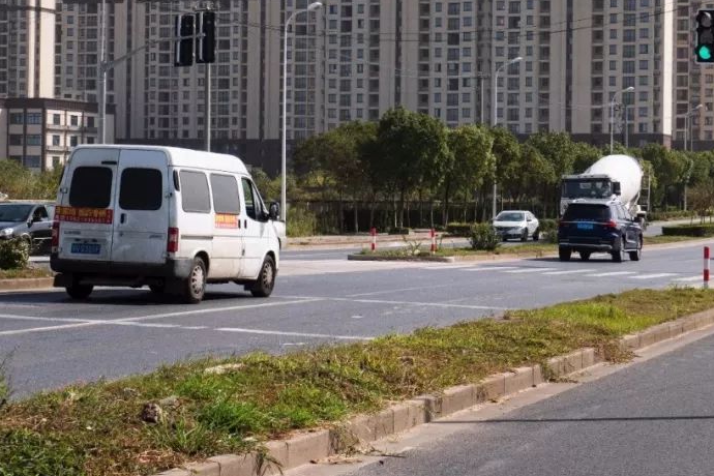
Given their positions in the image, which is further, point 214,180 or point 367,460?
point 214,180

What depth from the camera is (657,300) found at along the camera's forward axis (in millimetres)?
20689

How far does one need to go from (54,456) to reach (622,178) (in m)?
56.1

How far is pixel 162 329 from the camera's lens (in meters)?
16.4

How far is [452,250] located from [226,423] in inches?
1417

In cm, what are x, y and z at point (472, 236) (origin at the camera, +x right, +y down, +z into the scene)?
(388, -5, 4587)

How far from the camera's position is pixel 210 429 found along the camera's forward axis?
803 cm

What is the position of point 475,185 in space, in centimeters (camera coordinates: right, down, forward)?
(668, -295, 7681)

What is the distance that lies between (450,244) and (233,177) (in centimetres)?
3506

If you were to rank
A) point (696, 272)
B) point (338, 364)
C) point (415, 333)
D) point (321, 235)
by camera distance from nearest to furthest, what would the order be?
point (338, 364)
point (415, 333)
point (696, 272)
point (321, 235)

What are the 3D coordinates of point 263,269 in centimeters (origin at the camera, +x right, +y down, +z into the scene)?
(-157, 53, 2285)

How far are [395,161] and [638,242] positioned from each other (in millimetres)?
27016

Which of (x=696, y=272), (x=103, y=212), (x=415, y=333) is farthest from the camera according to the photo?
(x=696, y=272)

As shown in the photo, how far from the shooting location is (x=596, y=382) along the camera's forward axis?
12590 mm

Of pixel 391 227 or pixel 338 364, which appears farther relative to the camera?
pixel 391 227

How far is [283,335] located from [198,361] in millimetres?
4532

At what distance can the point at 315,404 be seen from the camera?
9309mm

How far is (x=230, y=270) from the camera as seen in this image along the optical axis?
21819 millimetres

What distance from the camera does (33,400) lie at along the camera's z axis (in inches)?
339

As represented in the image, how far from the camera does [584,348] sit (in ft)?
45.2

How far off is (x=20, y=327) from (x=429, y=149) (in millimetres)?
55747

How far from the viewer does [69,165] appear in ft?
68.0

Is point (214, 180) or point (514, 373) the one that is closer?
point (514, 373)
